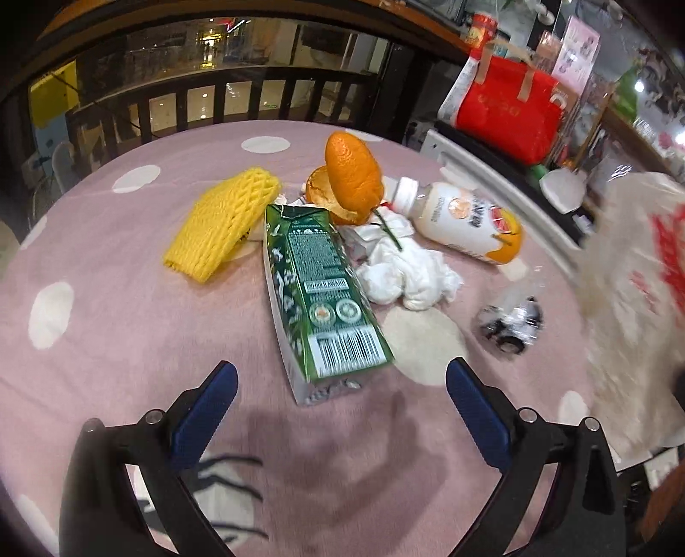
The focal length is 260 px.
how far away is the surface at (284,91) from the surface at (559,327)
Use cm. 112.6
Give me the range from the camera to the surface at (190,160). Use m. 0.275
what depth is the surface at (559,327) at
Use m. 0.233
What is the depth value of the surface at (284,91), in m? 0.815
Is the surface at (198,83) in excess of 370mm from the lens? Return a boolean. true
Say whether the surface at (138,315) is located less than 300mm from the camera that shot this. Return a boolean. true
